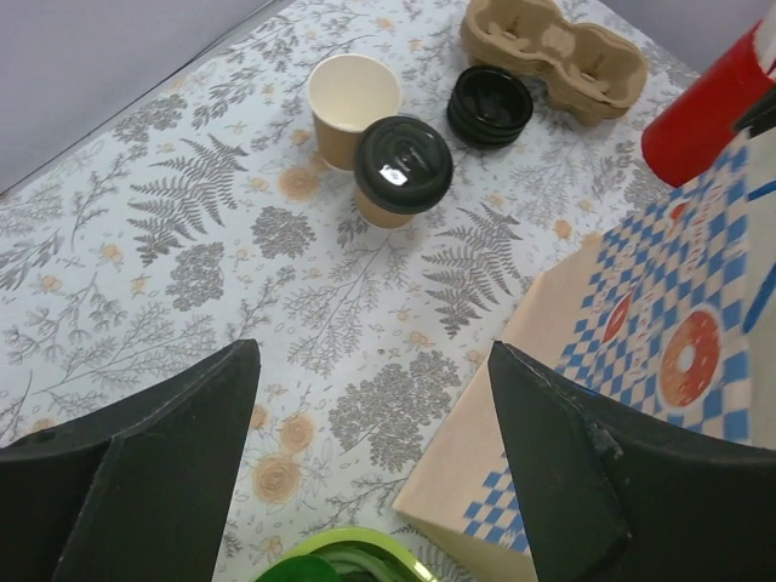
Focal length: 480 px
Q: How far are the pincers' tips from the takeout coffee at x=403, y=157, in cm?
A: 28.6 cm
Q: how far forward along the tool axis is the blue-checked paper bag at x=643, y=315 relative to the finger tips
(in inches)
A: 3.1 in
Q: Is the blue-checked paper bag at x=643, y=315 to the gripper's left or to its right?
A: right
